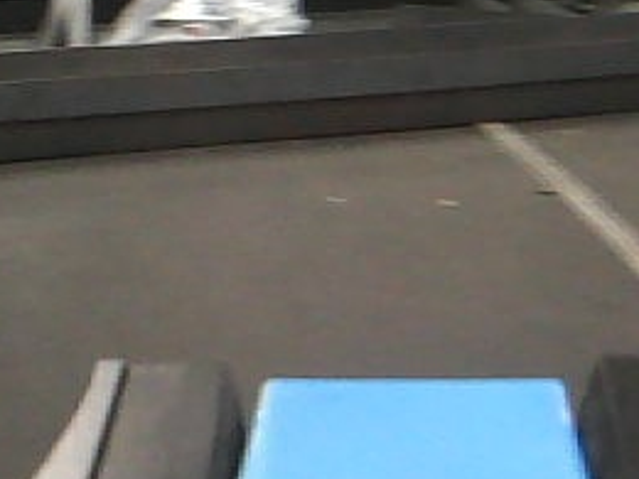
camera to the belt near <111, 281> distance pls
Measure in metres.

0.861 m

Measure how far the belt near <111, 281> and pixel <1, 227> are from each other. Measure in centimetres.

14.6 cm

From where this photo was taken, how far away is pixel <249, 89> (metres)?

1.093 m

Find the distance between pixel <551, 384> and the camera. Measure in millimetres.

109 mm

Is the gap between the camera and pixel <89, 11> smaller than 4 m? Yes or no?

yes

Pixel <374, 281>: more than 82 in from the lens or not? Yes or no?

no

